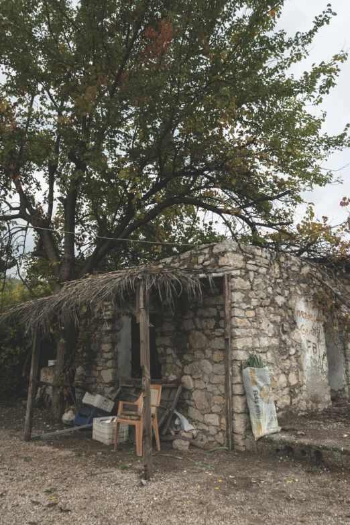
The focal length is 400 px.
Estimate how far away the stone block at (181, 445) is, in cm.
547.7
